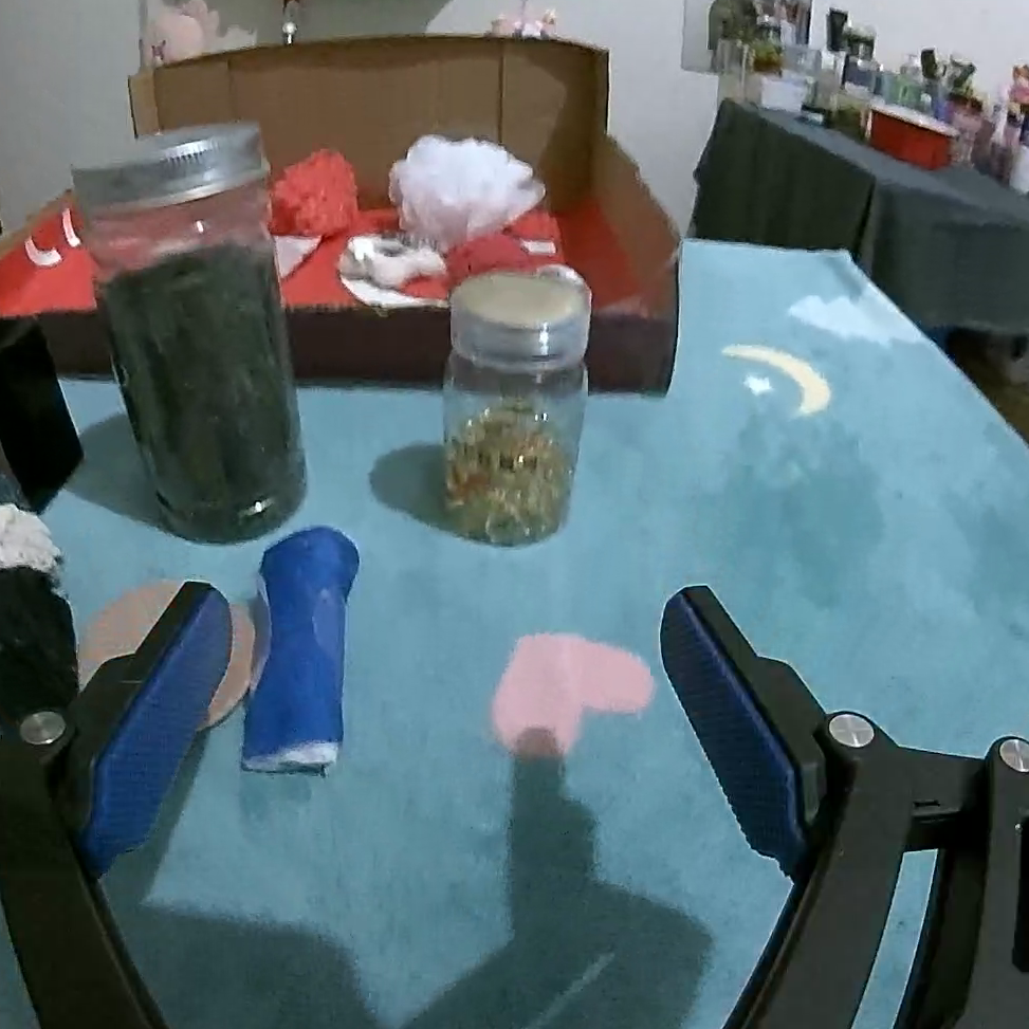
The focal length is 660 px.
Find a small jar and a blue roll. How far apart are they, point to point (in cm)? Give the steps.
Small jar: pixel (514, 391), depth ≈ 17.6 cm
Blue roll: pixel (309, 573), depth ≈ 17.3 cm
Difference across the image ≈ 7.5 cm
Depth difference = 17.6 - 17.3 = 0.3 cm
Total distance = √(difference across the image² + depth difference²) = √(7.5² + 0.3²) = 7.5 cm
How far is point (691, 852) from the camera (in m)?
0.117
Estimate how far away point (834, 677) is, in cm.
15.2
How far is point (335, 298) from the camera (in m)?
0.348
